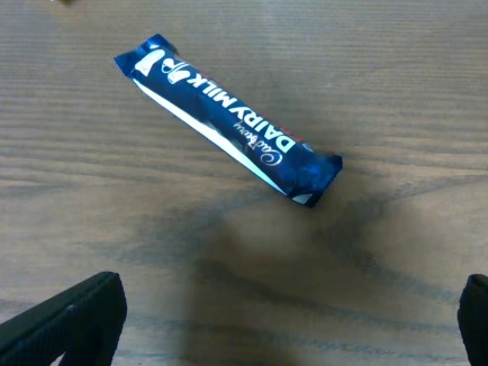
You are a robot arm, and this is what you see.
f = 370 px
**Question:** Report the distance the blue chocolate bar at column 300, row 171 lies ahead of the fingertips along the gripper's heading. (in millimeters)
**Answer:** Around 99 millimeters forward.

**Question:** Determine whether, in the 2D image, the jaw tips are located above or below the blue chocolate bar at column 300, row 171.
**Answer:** In the 2D image, the jaw tips are below the blue chocolate bar at column 300, row 171.

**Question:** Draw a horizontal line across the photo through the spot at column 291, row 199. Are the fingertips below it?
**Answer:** Yes.

